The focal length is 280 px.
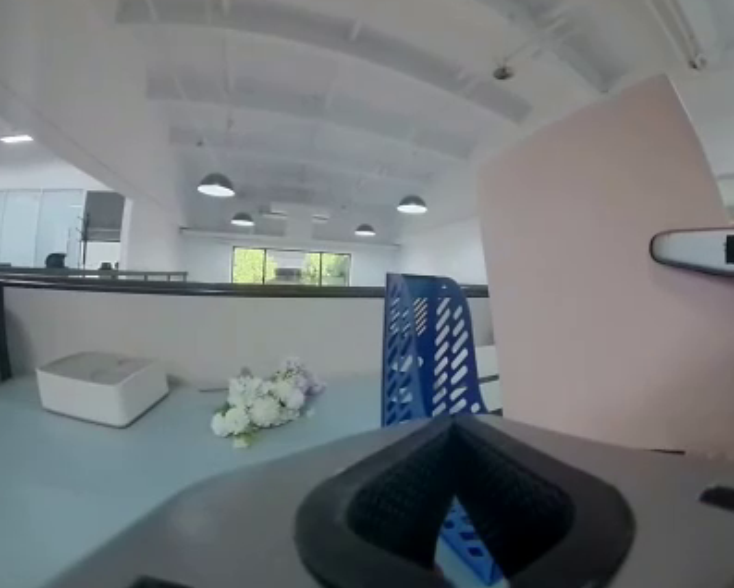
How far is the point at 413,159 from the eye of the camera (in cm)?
481.1

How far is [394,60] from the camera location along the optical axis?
8.910 ft

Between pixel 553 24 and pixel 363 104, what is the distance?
272.0 centimetres

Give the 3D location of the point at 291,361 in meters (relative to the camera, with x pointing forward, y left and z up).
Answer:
(0.652, 0.175, -0.153)

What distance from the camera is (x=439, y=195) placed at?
5.326 meters

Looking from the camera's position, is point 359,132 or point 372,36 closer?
point 372,36

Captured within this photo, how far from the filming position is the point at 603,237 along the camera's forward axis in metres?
0.171

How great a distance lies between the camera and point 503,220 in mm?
260

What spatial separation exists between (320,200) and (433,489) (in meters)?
6.606

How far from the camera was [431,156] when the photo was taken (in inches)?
182.21

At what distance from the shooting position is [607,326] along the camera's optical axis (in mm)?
159

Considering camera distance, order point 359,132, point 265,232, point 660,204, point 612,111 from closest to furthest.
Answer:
point 660,204 → point 612,111 → point 359,132 → point 265,232

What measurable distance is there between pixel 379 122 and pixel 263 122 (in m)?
1.850

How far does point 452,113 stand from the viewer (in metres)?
3.479

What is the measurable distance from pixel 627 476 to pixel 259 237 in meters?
6.845

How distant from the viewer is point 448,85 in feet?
9.571

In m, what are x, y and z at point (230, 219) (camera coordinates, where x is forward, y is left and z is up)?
(6.211, 3.131, 1.612)

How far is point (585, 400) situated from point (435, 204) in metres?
5.751

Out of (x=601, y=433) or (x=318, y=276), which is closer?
(x=601, y=433)

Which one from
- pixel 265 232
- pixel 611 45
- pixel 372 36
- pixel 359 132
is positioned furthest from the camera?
pixel 265 232

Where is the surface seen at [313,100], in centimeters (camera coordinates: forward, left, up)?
(363.9, 91.7, 275.3)

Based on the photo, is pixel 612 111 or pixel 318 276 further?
pixel 318 276

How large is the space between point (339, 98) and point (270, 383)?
4176 millimetres
